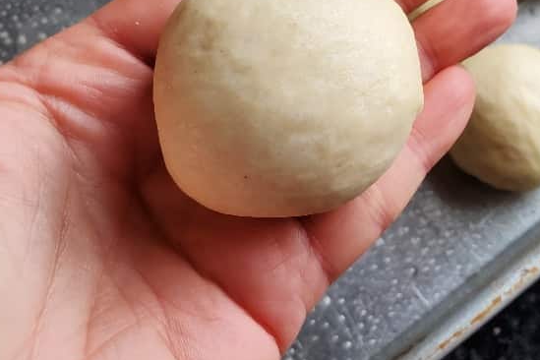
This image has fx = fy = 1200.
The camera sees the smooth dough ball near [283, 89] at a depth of 237 millimetres.
